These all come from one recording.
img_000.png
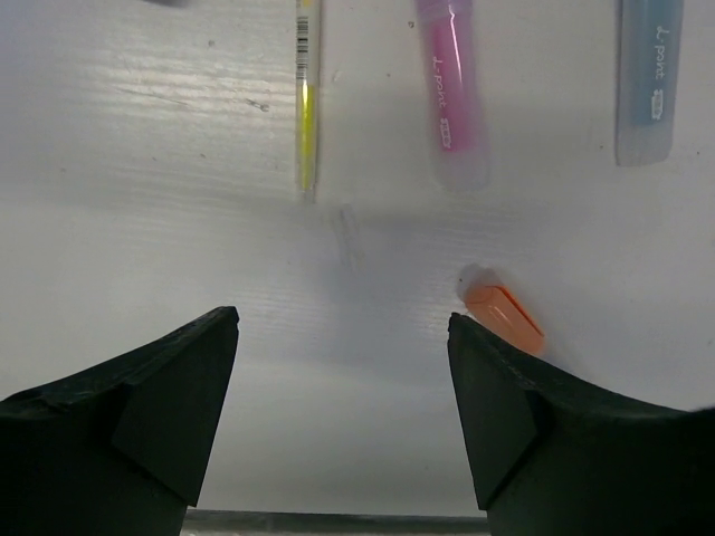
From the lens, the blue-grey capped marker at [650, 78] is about 0.193 metres away.
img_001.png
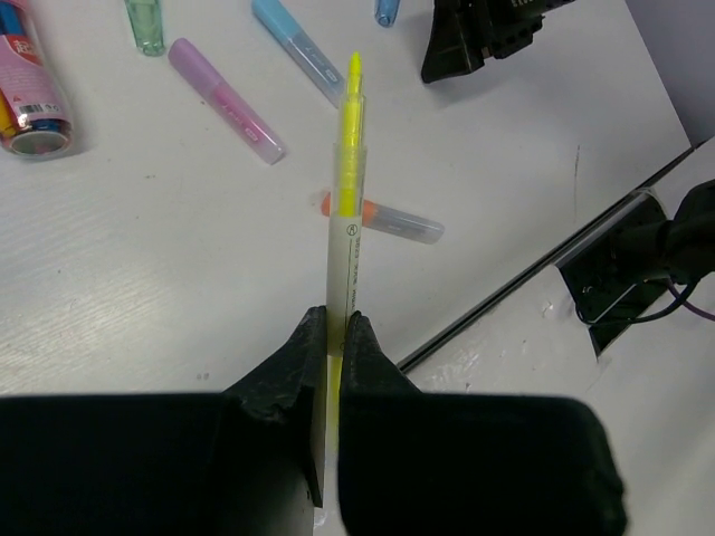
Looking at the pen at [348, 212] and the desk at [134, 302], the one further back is the desk.
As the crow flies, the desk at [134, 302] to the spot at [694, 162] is 0.716 metres.
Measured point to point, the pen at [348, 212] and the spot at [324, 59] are 0.311 metres apart.
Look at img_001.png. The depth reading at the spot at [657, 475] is 0.516 metres.
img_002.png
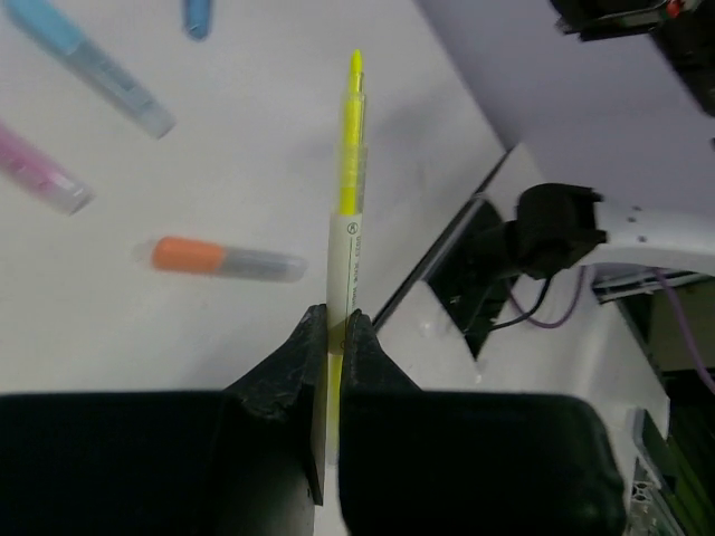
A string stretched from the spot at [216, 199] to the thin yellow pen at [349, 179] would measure 0.243 metres.
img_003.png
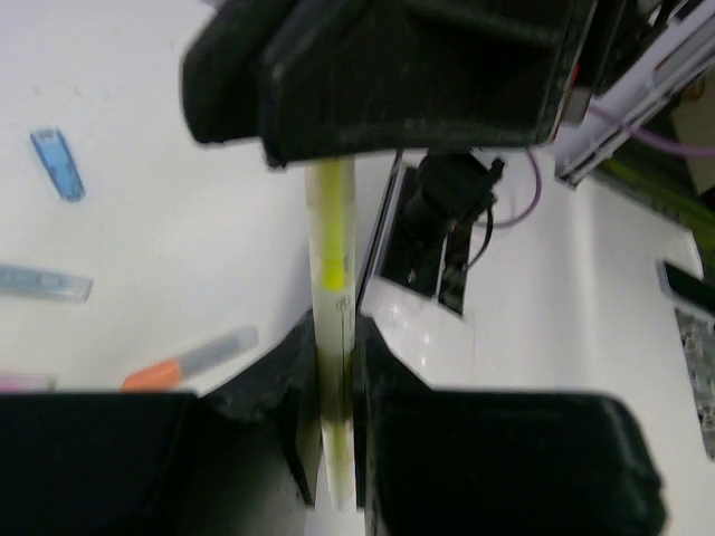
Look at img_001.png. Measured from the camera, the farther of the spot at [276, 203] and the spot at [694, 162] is the spot at [694, 162].
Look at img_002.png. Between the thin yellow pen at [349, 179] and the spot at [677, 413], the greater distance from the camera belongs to the spot at [677, 413].
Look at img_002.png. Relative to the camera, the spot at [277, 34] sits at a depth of 0.443 metres.
